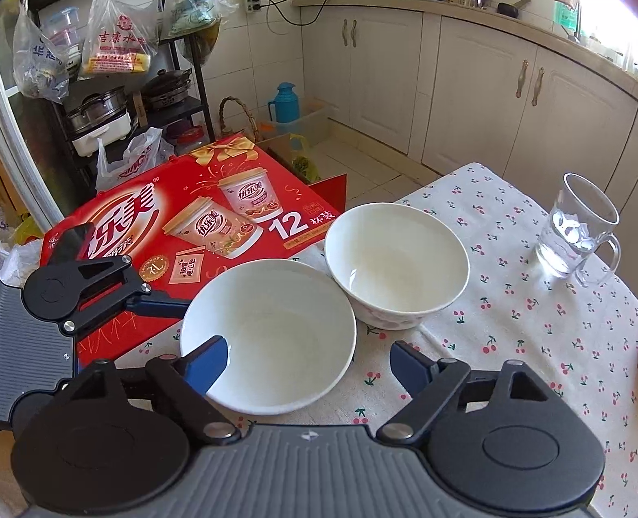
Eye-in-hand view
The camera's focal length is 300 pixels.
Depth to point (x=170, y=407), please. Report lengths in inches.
2.4 in
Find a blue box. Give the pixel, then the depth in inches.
no blue box in view
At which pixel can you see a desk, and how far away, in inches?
(x=523, y=278), 10.5 in
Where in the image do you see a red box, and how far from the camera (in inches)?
(x=177, y=220), 14.6 in
